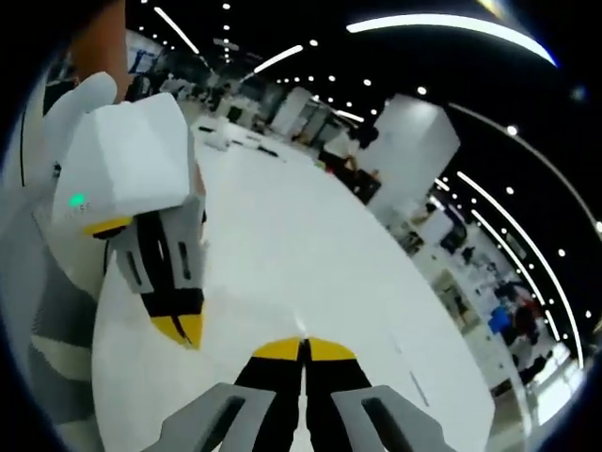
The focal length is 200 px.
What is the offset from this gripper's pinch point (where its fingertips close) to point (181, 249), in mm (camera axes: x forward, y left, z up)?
(-8, 93, 49)

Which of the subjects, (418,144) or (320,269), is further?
(418,144)

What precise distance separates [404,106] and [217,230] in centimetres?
358.9

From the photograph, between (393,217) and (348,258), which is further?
(393,217)

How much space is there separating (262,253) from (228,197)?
20.8cm

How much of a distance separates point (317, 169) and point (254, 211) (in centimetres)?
105.5

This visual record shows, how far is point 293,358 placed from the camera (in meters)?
0.081

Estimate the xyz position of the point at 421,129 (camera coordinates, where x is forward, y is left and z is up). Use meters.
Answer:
(2.309, -1.876, 1.701)

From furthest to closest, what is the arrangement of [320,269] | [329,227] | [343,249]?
[329,227], [343,249], [320,269]

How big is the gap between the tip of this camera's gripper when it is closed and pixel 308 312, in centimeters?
24.3

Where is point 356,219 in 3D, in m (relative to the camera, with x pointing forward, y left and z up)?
(0.951, -0.278, 0.097)

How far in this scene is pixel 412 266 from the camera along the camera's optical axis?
3.015 ft

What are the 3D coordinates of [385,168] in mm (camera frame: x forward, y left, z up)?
(2684, -1282, 1081)

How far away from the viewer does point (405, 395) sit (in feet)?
0.926

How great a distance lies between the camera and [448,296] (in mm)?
2705

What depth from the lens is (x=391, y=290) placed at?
598 mm

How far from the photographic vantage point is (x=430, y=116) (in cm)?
224.3

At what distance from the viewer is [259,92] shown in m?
3.839

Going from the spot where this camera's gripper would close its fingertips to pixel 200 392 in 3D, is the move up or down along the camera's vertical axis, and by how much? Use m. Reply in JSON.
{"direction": "down", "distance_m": 0.124}

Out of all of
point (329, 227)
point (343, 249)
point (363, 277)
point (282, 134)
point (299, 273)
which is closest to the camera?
point (299, 273)

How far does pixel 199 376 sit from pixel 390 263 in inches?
30.83

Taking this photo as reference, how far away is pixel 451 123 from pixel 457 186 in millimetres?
1189

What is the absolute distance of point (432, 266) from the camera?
189.4 cm

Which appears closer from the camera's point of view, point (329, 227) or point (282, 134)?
point (329, 227)

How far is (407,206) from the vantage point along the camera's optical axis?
235.9 cm

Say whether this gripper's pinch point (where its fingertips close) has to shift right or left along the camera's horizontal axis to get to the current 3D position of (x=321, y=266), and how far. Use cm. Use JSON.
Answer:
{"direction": "right", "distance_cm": 4.0}

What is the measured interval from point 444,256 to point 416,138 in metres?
1.818
